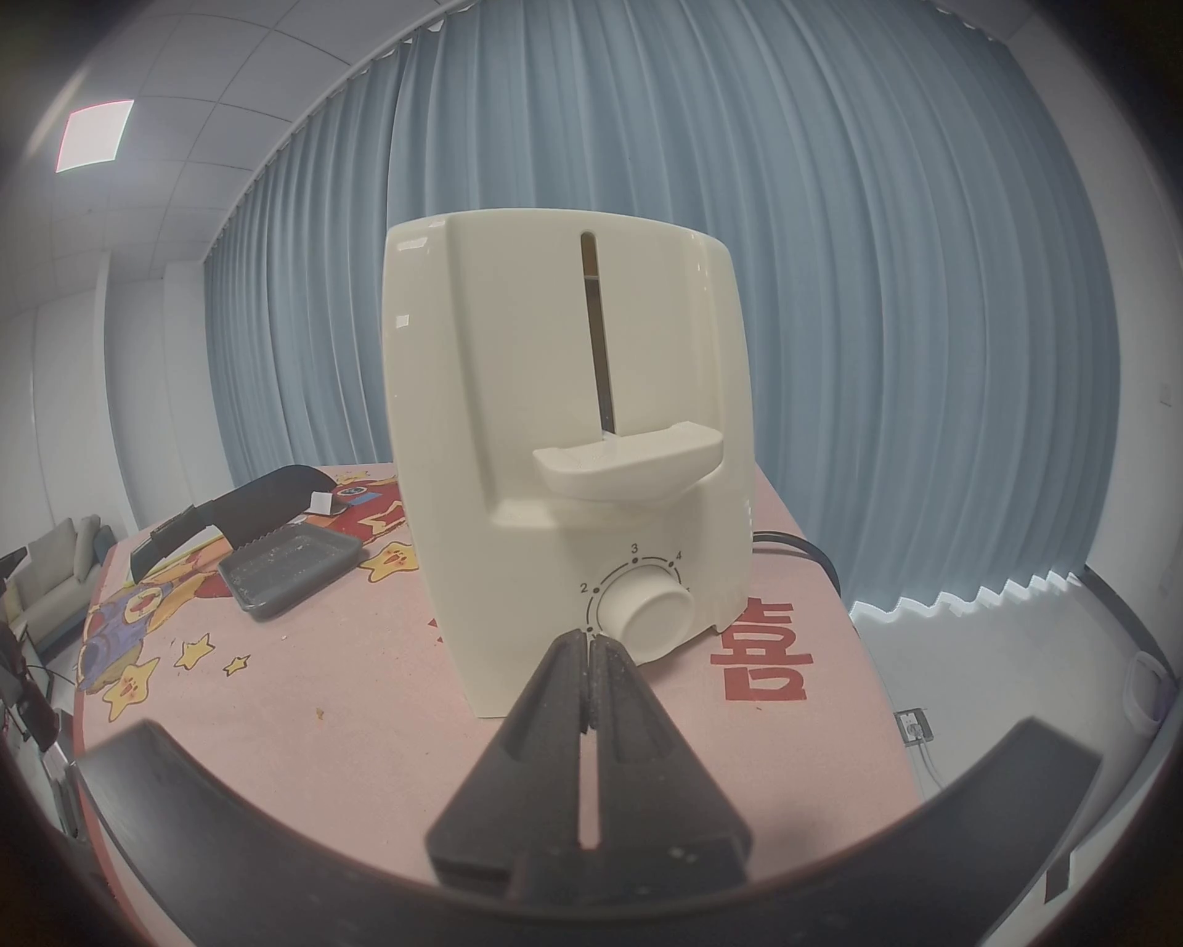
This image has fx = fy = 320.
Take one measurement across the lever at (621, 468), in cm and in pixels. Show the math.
Real size ~ 4.6 cm
Opposite edges: (543, 481), (722, 453)
Size in pixels = sqrt((722 - 543)**2 + (481 - 453)**2) = 181 px
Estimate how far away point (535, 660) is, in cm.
9.4
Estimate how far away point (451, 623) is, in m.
0.084
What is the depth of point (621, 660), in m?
0.073
